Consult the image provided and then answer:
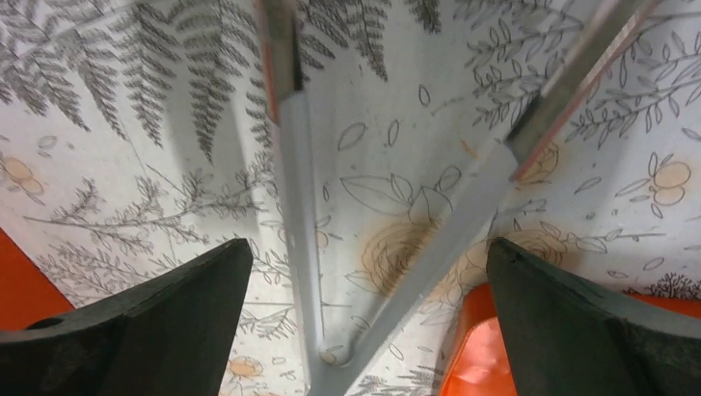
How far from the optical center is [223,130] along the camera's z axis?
0.453 ft

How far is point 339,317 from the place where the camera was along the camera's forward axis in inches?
7.22

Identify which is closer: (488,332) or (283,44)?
(283,44)

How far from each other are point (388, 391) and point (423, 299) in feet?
0.239

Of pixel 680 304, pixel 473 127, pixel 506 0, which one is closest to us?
pixel 506 0

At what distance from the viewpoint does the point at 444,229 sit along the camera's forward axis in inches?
5.82

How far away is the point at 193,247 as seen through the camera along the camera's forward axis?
0.171 meters

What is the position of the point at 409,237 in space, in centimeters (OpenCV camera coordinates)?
(2.2, 1.4, 15.3)

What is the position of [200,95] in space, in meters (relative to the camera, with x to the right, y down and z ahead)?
(-0.047, -0.032, 0.132)

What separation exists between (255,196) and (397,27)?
77 millimetres

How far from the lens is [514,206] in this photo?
0.138m

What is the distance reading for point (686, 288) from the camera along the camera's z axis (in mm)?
147

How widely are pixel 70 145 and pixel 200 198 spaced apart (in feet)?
0.157

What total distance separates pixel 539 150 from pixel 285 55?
0.081 metres

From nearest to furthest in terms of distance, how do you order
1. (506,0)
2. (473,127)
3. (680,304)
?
1. (506,0)
2. (473,127)
3. (680,304)

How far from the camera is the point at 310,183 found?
145mm

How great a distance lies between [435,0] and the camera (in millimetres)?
106

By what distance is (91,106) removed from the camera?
0.460 ft

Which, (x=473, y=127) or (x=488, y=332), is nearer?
(x=473, y=127)

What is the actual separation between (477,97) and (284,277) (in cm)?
10.5

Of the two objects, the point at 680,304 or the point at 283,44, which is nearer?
the point at 283,44

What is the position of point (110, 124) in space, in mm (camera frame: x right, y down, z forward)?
(-81, -25, 143)

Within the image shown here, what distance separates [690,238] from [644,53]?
0.071m
